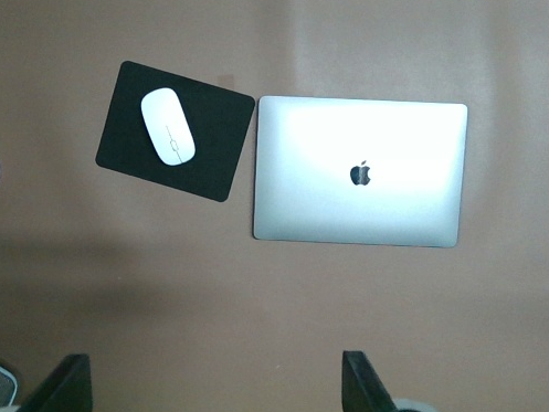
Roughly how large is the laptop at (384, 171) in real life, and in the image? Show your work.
Actual size ~ 30.1 cm
Opposite edges: (257, 167), (462, 175)
Size in pixels = sqrt((462 - 257)**2 + (175 - 167)**2) = 205 px
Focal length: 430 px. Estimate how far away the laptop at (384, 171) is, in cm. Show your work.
Depth = focal length * actual size / size in pixels = 430 * 30.1 / 205 = 63.1 cm
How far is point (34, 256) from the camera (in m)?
0.658
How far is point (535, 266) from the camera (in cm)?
63.6
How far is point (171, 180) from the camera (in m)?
0.642
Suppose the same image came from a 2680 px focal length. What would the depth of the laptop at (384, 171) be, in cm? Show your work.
Depth = focal length * actual size / size in pixels = 2680 * 30.1 / 205 = 393.5 cm
